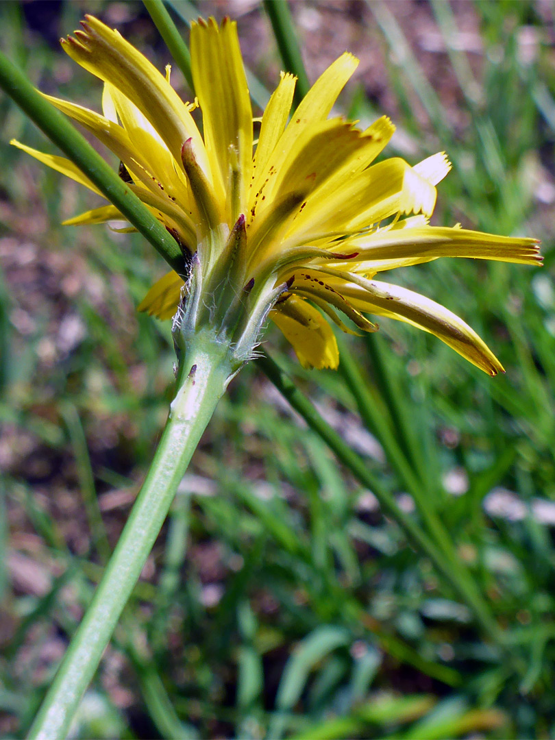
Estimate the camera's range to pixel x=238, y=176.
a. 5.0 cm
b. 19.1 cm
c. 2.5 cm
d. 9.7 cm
a
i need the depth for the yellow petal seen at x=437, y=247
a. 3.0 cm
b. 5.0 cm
b
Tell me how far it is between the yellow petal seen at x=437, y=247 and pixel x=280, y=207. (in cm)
0.9 cm
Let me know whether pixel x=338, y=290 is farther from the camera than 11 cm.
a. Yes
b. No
b
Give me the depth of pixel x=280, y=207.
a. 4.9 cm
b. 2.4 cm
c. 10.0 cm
a
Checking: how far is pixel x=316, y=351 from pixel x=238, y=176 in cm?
1.4 cm
